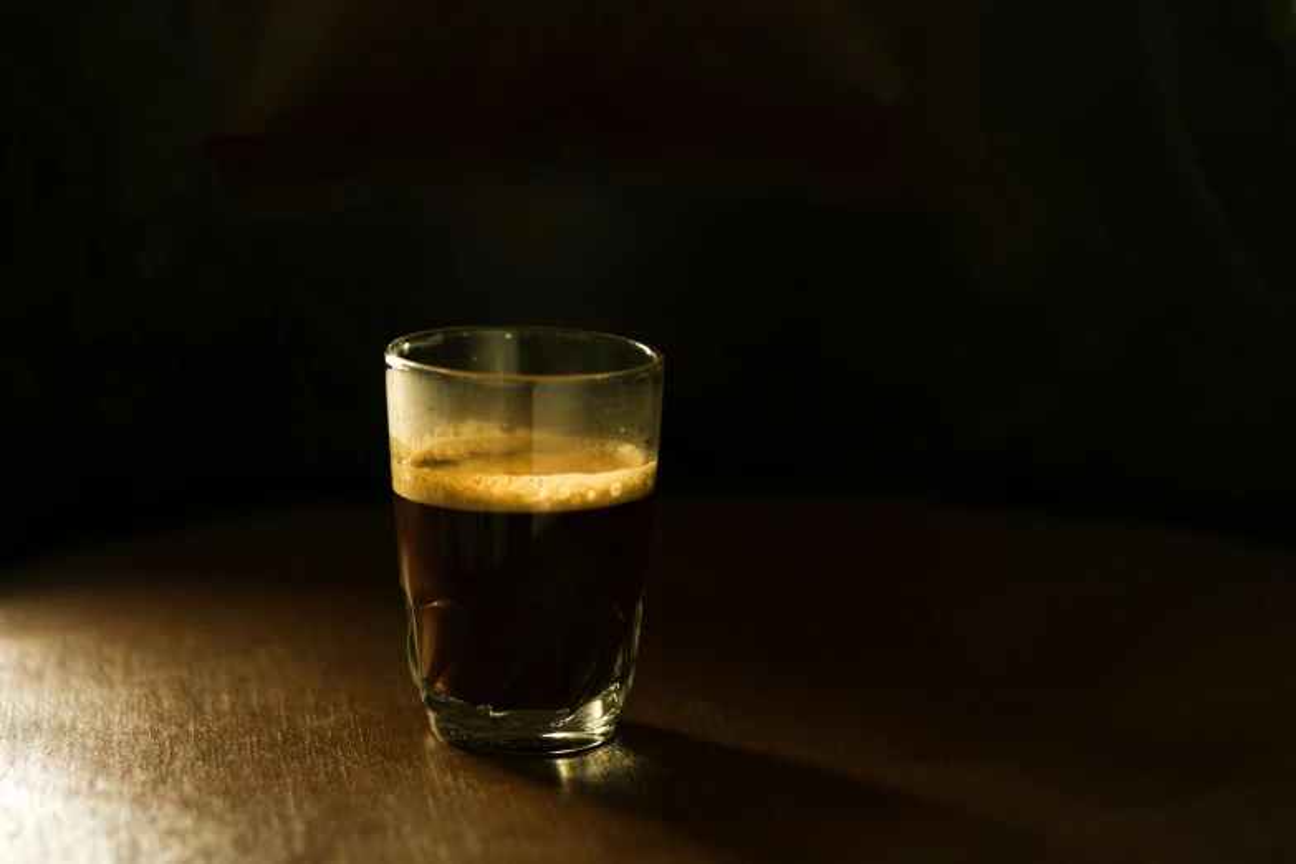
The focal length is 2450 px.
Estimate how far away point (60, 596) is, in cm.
66.7
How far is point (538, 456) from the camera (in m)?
0.56
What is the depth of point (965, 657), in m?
0.64
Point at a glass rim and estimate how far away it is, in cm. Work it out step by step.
Position in the image: (520, 378)
Endpoints: (384, 355), (662, 358)
Size in the image = √((662 − 384)² + (358 − 355)²) = 278 px
Actual size ≈ 6.5 cm
Depth = focal length × actual size ÷ size in the image = 2450 × 6.5 ÷ 278 = 57.3 cm
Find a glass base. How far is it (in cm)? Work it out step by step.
Position in the image: (522, 737)
Endpoints: (432, 730), (608, 740)
Size in the image = √((608 − 432)² + (740 − 730)²) = 176 px
Actual size ≈ 4.1 cm
Depth = focal length × actual size ÷ size in the image = 2450 × 4.1 ÷ 176 = 57.1 cm
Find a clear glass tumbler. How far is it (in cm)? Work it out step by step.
Position in the image: (523, 527)
Endpoints: (520, 328), (527, 752)
Size in the image = √((527 − 520)² + (752 − 328)²) = 424 px
Actual size ≈ 9.7 cm
Depth = focal length × actual size ÷ size in the image = 2450 × 9.7 ÷ 424 = 56.0 cm
